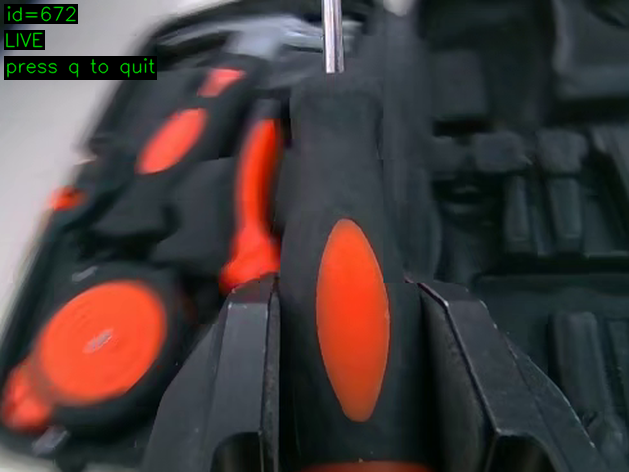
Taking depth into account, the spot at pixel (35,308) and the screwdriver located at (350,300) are 6.3 inches apart.
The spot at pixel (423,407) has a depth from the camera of 2.8 inches.
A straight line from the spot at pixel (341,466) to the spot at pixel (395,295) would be 1.0 inches long.
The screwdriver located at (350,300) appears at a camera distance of 3.0 inches.
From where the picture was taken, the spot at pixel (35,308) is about 7.4 inches away.
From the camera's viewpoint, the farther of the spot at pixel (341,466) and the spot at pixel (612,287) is the spot at pixel (612,287).
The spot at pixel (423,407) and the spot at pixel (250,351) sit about 1.0 inches from each other.
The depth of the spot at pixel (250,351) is 2.5 inches.
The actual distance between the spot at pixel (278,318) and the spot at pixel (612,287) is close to 5.4 inches.
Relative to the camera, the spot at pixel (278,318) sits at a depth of 2.9 inches.
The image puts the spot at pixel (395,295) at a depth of 3.0 inches.
